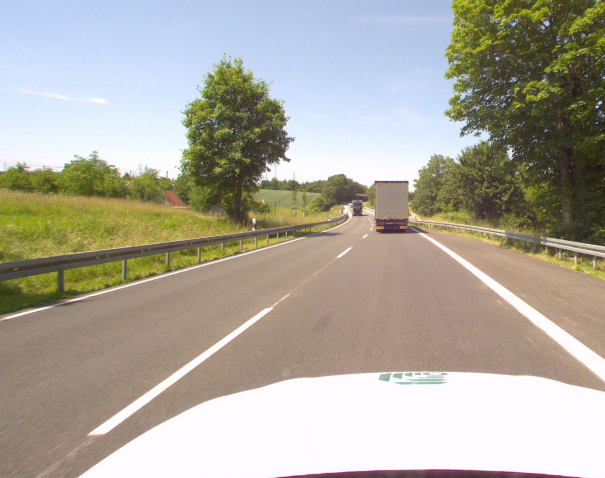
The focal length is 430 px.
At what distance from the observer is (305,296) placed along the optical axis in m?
7.82

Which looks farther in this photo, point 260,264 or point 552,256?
point 552,256

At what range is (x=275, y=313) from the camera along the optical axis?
21.6ft

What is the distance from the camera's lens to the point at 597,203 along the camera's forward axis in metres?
14.4

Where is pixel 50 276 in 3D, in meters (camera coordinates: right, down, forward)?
(-5.82, 0.84, 12.20)

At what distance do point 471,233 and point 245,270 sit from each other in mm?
20326

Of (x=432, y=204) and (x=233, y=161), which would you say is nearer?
(x=233, y=161)

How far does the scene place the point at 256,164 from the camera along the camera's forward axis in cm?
3203

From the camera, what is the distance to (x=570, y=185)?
605 inches

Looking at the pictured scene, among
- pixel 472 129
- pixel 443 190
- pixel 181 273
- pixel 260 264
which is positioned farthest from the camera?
pixel 443 190

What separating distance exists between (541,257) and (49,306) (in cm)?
1334

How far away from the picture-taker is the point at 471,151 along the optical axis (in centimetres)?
3458

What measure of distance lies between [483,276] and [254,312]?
523 cm

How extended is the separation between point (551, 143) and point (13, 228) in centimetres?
1779

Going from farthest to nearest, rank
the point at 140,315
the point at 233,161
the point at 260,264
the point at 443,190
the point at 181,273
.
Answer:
the point at 443,190 > the point at 233,161 > the point at 260,264 > the point at 181,273 > the point at 140,315

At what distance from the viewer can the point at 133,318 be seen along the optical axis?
22.6 ft

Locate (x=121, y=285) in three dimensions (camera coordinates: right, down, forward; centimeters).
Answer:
(-358, 93, 1019)

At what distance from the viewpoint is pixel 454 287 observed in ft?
25.7

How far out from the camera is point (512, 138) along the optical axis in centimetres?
1512

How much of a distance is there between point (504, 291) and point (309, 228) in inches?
1162

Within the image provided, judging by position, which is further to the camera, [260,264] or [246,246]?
[246,246]

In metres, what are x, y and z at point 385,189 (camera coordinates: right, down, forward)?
(6.19, -3.60, 30.90)

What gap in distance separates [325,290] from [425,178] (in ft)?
226
